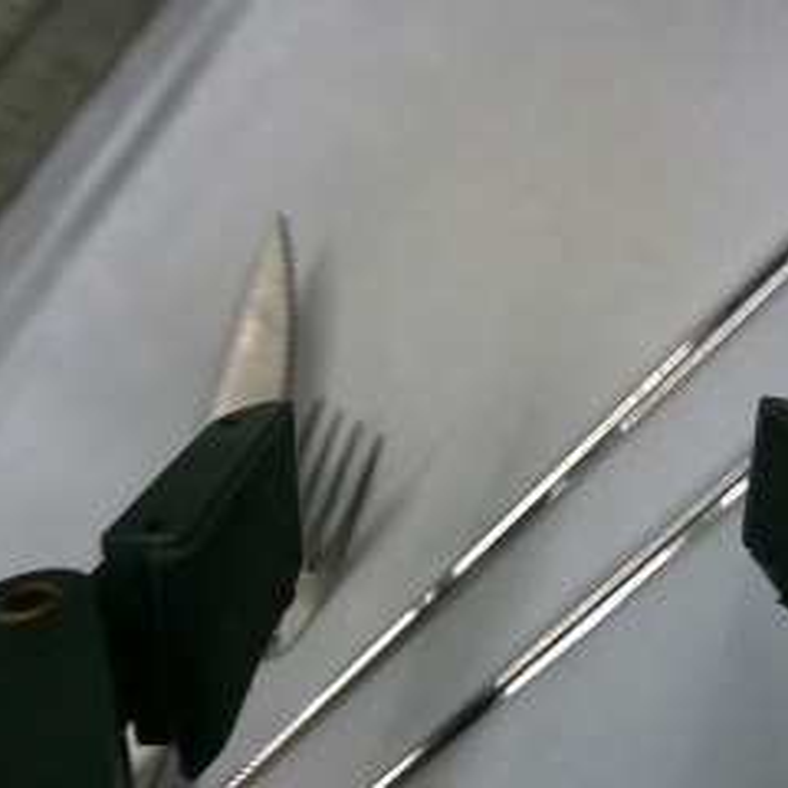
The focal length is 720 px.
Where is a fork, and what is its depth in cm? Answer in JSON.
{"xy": [336, 451], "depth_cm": 17.9}
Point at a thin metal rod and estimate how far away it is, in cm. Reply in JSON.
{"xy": [714, 333], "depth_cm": 18.5}
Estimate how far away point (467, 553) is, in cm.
17.0
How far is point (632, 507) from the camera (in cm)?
17.2
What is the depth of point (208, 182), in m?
0.204
